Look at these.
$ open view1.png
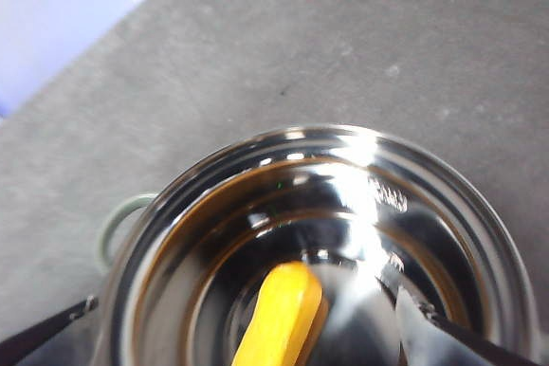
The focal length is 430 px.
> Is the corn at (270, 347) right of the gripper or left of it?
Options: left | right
right
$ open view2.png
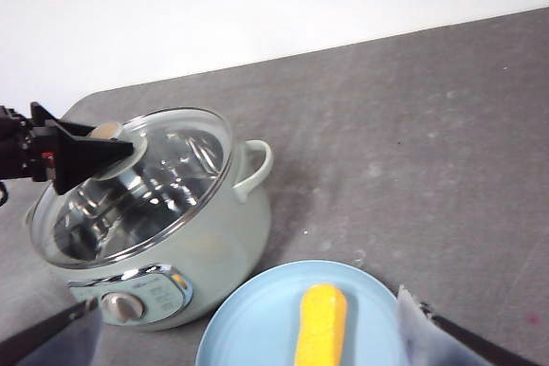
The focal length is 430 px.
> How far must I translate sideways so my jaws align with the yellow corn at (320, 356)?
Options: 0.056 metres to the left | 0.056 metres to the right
0.056 metres to the right
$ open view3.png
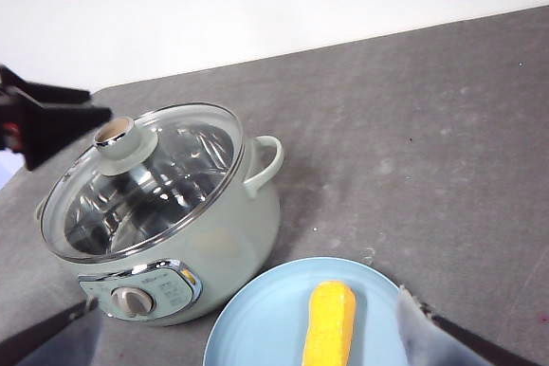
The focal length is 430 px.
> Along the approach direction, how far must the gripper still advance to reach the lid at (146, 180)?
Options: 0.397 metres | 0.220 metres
0.397 metres
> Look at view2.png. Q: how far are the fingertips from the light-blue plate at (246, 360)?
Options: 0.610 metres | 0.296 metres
0.296 metres
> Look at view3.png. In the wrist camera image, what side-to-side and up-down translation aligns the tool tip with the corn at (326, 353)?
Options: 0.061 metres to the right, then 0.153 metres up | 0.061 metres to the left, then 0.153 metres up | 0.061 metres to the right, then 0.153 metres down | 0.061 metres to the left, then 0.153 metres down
0.061 metres to the right, then 0.153 metres down
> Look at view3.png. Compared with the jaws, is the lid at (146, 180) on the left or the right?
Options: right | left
left
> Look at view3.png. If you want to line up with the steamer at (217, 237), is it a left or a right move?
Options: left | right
left
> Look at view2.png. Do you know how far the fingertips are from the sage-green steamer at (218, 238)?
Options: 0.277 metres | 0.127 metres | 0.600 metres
0.277 metres
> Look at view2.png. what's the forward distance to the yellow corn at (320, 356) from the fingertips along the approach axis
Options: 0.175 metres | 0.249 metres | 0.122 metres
0.175 metres
